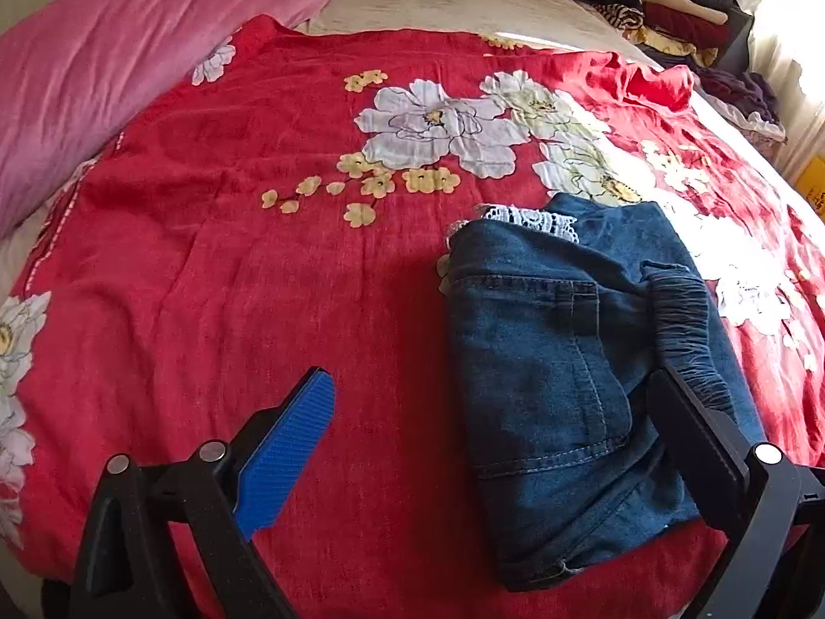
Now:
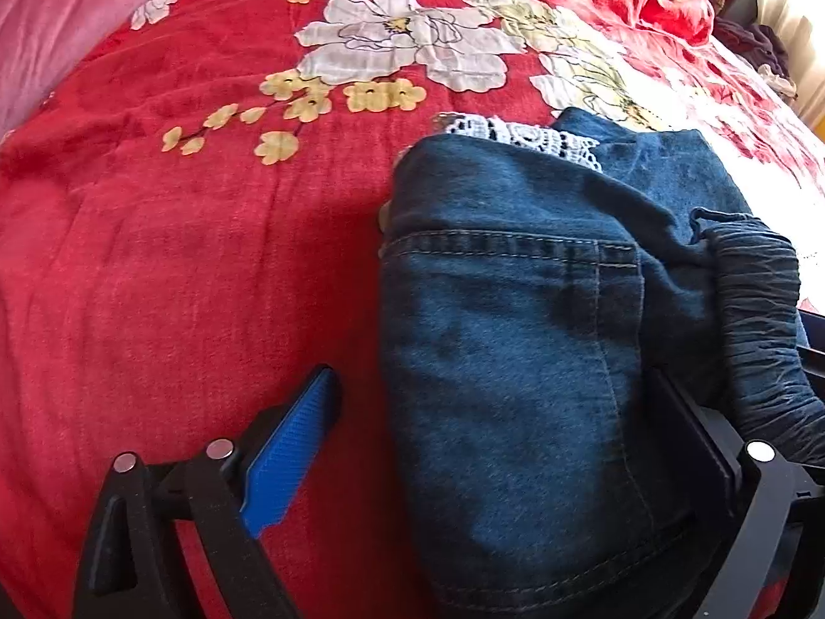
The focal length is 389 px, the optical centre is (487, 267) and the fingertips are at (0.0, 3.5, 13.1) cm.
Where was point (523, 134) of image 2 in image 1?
[529, 216]
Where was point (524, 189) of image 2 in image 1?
[531, 253]
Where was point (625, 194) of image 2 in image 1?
[592, 254]
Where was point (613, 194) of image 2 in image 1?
[584, 255]
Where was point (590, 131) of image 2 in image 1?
[573, 209]
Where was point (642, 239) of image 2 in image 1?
[602, 280]
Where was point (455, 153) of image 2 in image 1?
[492, 231]
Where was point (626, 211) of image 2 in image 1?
[592, 265]
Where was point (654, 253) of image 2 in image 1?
[611, 287]
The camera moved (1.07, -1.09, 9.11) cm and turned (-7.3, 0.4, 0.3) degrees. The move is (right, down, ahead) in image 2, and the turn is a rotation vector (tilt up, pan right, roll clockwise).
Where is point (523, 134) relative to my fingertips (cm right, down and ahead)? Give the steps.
In image 1: (529, 216)
Lens distortion: too large to triangulate
Estimated depth ≈ 13.4 cm
Right of the camera ≈ 1.3 cm
Down from the camera ≈ -4.8 cm
Offset = (right, down, depth) - fingertips = (1.3, -4.8, 13.4) - (0.0, 3.5, 13.1) = (1.3, -8.3, 0.3) cm
Between the fingers? no
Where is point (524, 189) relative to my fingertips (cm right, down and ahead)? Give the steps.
In image 1: (531, 253)
Lens distortion: small
Without the rotation = (531, 253) rotated by (7.3, -0.4, -0.3) degrees = (529, 203)
Shift in y = 203 - 189 = 14 px
Pixels from centre = 203 - 267 = -64 px
Depth = (focal length · move down - pixels from centre · move ahead) / shift = (389 · (-1.09) - (-64) · 9.11) / 14 = (-424.01 - (-583.04)) / 14 = 159.03 / 14 = 11.4 cm
Right of the camera = (x - centre x) · depth / focal length = (524 - 487) · 11.4 / 389 = 1.1 cm
Down from the camera = (y - centre y) · depth / focal length = (189 - 267) · 11.4 / 389 = -2.3 cm
Offset = (right, down, depth) - fingertips = (1.1, -2.3, 11.4) - (0.0, 3.5, 13.1) = (1.1, -5.8, -1.7) cm
Between the fingers? no
